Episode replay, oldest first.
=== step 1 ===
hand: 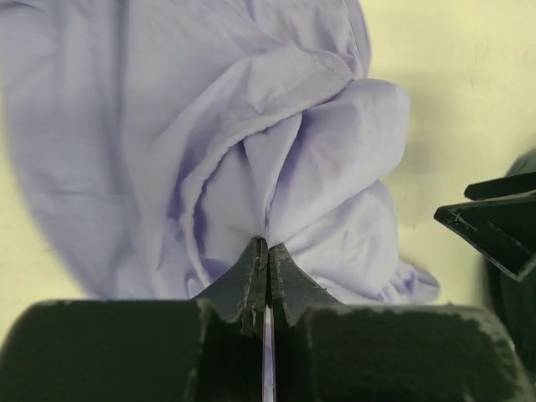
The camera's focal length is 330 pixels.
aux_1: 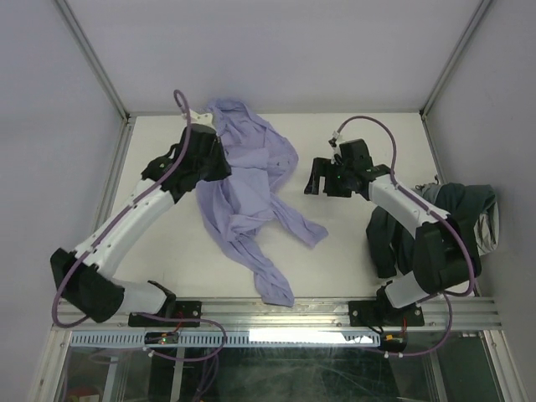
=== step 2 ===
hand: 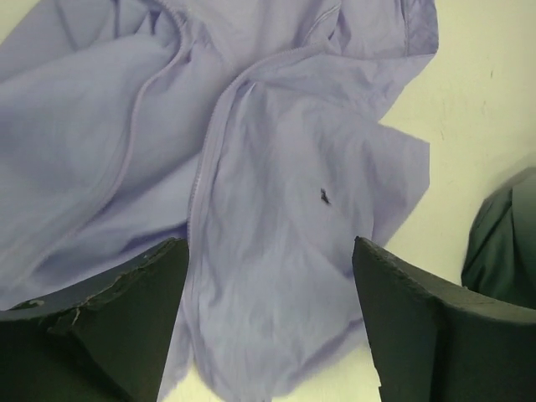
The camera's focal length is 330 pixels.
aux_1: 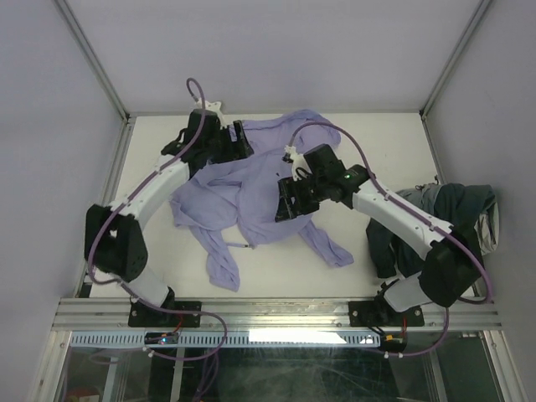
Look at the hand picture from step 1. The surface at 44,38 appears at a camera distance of 272 mm.
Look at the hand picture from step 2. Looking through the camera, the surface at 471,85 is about 482 mm away.
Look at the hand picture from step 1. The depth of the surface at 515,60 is 452 mm.
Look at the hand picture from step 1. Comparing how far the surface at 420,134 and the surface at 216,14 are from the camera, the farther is the surface at 420,134.
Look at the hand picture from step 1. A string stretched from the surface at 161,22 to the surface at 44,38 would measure 97 mm.
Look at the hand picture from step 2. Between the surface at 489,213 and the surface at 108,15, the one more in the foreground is the surface at 108,15.
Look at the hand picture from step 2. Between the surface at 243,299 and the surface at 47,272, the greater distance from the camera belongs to the surface at 243,299.
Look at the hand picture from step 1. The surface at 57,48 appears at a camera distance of 275 mm.
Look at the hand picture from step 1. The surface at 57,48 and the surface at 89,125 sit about 66 mm from each other.
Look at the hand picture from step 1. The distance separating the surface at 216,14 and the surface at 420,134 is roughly 279 mm.
